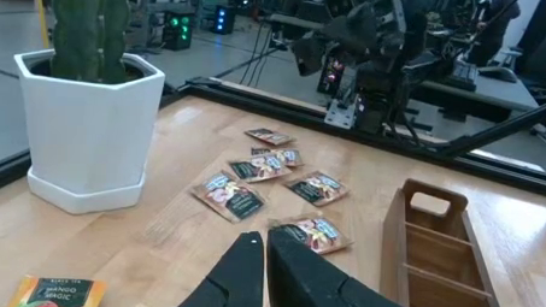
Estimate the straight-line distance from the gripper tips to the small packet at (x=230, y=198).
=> 363 mm
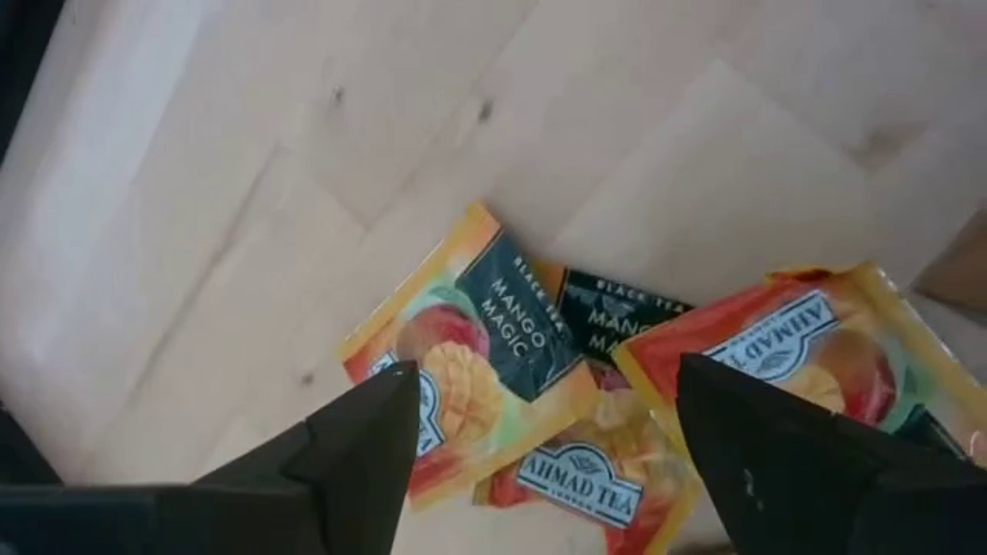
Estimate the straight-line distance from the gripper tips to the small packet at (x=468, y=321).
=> 41 mm
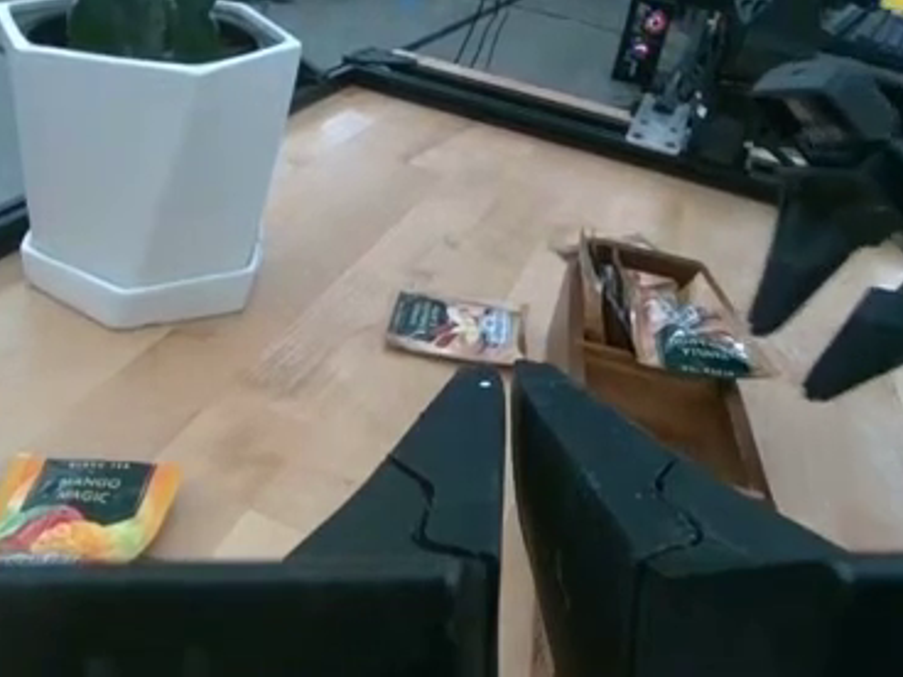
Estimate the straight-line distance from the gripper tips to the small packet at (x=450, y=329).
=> 336 mm
